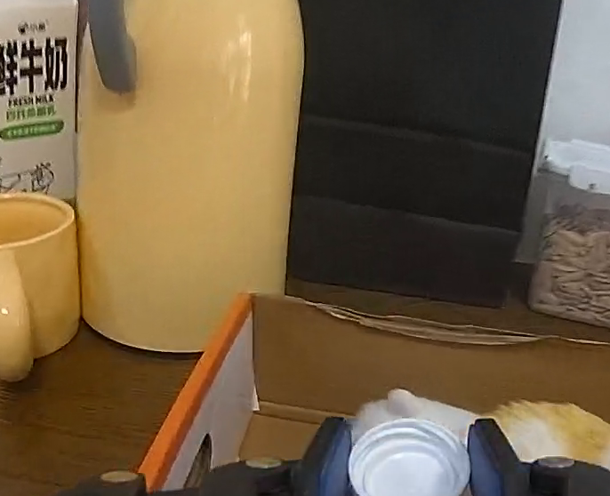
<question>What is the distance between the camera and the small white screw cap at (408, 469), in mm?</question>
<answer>about 140 mm</answer>
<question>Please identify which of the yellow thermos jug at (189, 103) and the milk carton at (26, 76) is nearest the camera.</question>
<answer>the yellow thermos jug</answer>
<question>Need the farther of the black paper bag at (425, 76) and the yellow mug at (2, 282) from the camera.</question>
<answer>the black paper bag</answer>
